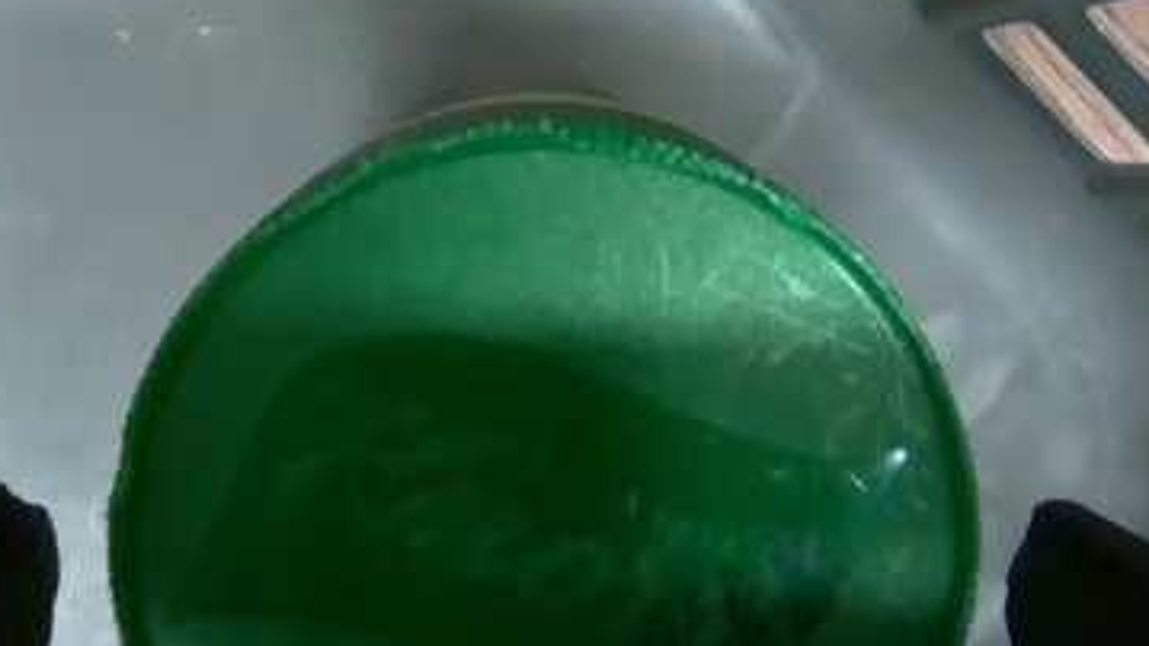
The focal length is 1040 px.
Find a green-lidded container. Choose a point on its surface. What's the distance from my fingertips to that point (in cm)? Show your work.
Where the fingertips would meet: at (511, 545), depth ≈ 9.5 cm
Green-lidded container: at (542, 494), depth ≈ 7.7 cm
Ahead = object depth - fingertip depth = 7.7 - 9.5 = -1.8 cm
Right of the fingertips ≈ 0.2 cm
Down from the fingertips ≈ -1.0 cm
Total distance = sqrt(ahead^2 + right^2 + down^2) = sqrt((-1.8)^2 + 0.2^2 + (-1.0)^2) = 2.1 cm
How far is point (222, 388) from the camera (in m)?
0.076
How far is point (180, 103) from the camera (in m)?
0.157
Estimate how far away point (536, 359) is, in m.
0.076
